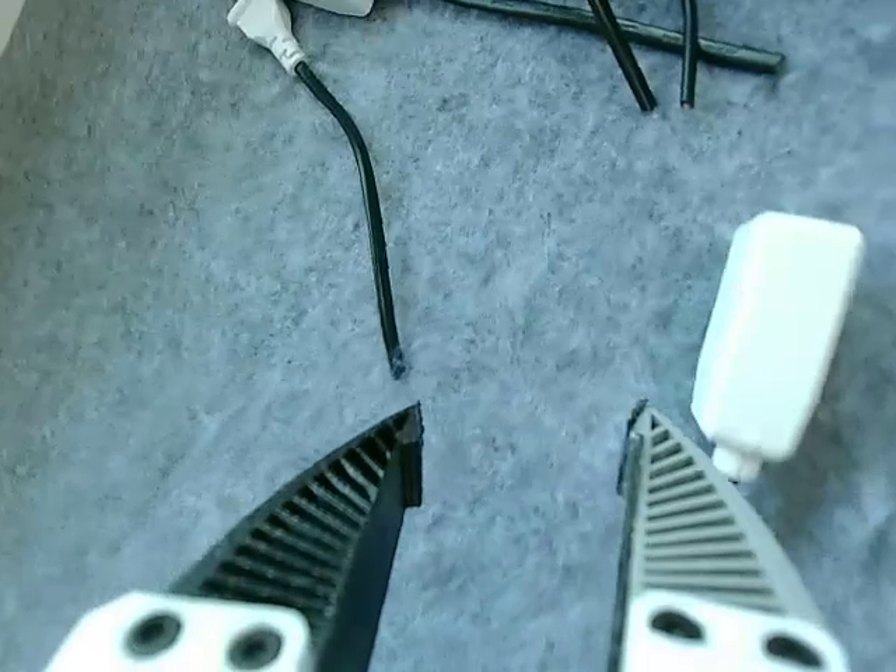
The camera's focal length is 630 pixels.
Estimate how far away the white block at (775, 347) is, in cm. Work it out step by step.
Actual span ≈ 2.6 cm
Endpoints: (708, 328), (830, 363)
Span in the image = sqrt((830 - 708)^2 + (363 - 328)^2) = 127 px
Distance = focal length * actual span / span in the image = 630 * 2.6 / 127 = 12.9 cm
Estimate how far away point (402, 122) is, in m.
0.199
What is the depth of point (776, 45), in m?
0.149
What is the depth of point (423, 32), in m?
0.196
